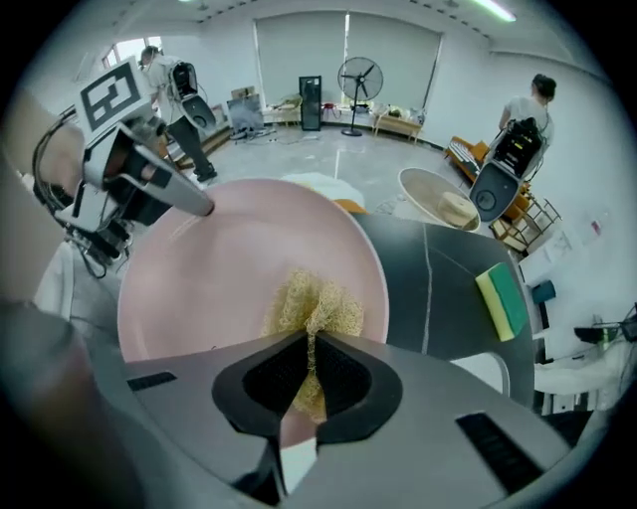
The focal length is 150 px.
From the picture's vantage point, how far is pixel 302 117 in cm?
209.2

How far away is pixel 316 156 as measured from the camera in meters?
1.741

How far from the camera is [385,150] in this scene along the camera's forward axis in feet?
6.405

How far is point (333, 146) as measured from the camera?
6.310 feet

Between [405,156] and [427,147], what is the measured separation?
46.69 inches

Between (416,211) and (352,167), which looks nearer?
(416,211)

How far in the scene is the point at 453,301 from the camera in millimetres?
128

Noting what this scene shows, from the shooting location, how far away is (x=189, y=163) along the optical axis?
1.834 meters

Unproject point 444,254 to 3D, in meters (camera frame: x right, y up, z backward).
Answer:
(0.161, 0.002, -0.159)

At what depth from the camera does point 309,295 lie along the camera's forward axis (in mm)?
114

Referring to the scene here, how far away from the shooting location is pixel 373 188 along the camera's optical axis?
1.398 meters

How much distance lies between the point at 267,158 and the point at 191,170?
136.2 centimetres

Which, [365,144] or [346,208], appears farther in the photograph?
[365,144]

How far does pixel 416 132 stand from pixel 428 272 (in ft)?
11.272

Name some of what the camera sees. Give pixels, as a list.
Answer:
- yellow mesh sponge [316,308]

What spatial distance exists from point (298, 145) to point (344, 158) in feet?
2.563

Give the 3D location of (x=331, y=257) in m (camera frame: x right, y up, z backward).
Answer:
(0.012, -0.002, -0.129)

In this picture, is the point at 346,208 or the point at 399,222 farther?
the point at 346,208
